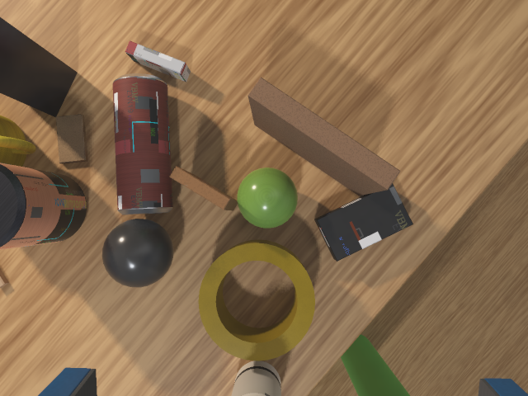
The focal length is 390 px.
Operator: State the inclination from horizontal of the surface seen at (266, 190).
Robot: about 10°
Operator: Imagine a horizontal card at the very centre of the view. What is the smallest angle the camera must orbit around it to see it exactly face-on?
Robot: about 3°
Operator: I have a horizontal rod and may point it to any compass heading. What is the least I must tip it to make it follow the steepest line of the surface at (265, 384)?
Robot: about 90°
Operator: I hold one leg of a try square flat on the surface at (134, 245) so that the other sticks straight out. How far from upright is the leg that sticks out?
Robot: about 21°
